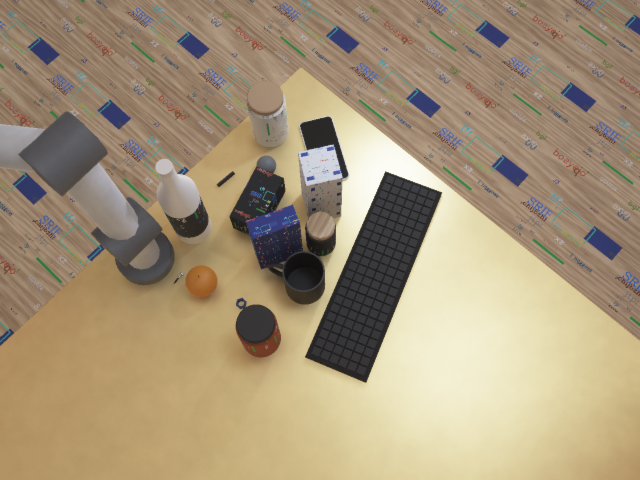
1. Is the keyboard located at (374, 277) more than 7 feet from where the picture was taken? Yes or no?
No.
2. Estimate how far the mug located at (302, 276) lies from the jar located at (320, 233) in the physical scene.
0.4 feet.
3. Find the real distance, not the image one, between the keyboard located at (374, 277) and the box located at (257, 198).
0.9 feet.
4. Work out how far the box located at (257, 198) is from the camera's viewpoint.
5.1 feet.
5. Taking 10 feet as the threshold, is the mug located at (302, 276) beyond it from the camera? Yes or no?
No.
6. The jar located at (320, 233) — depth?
4.9 feet.
